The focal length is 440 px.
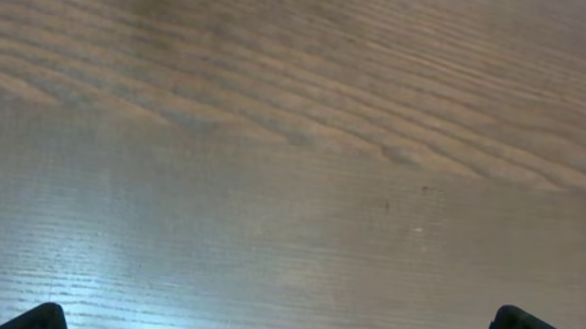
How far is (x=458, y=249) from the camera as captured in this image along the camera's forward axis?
39.6 cm

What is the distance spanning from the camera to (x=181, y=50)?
31.0 cm

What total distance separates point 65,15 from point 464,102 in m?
0.32

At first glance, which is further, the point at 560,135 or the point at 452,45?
the point at 560,135

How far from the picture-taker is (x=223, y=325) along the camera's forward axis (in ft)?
1.09

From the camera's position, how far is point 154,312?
315 mm

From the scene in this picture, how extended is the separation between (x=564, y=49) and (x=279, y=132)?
0.29 m

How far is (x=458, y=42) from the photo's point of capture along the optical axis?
15.04 inches

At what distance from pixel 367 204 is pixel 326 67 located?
0.378 feet

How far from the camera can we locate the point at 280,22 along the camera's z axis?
1.087 ft

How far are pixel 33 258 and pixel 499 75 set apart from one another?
0.40 meters

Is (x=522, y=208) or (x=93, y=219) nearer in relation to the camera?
(x=93, y=219)

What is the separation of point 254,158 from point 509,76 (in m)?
0.24

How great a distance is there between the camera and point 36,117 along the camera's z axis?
28.3 centimetres

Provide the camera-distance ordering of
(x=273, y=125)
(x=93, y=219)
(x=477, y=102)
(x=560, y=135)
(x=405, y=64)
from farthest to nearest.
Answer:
(x=560, y=135)
(x=477, y=102)
(x=405, y=64)
(x=273, y=125)
(x=93, y=219)

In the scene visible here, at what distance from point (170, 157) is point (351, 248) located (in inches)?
6.36

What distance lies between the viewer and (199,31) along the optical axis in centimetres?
31.3

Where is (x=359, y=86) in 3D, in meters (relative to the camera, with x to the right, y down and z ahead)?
(0.052, -0.062, 0.355)

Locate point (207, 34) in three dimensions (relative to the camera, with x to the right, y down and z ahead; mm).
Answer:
(-62, -93, 315)

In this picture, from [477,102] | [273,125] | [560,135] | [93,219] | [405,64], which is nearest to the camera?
[93,219]

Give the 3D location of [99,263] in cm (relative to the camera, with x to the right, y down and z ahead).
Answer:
(-13.5, 6.9, 30.1)

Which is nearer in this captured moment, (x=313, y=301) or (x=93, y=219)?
(x=93, y=219)

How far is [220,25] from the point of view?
317mm
